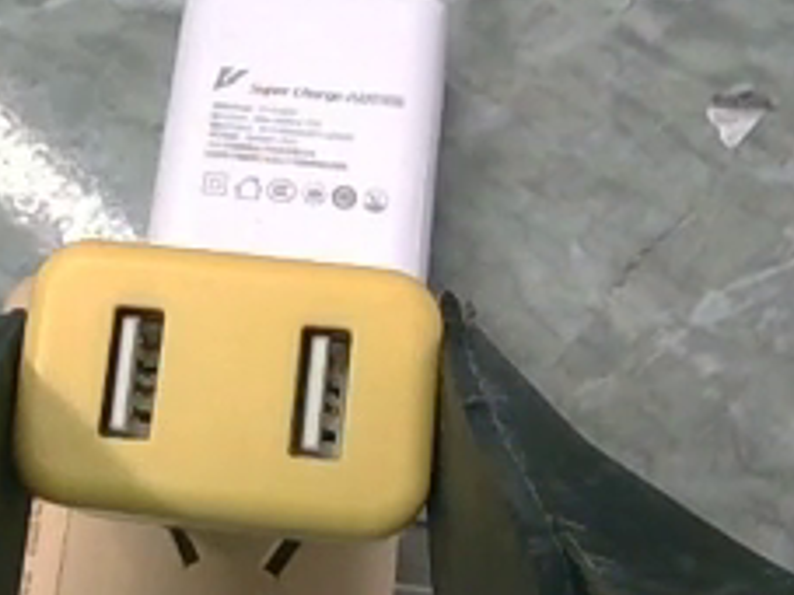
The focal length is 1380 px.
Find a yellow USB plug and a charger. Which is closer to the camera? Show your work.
Yellow USB plug: pixel (204, 386), depth ≈ 12.9 cm
Charger: pixel (306, 85), depth ≈ 22.5 cm
Comparison: 12.9 < 22.5
Answer: yellow USB plug
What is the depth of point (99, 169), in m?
0.257
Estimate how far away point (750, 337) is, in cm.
24.0
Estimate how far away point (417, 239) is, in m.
0.218
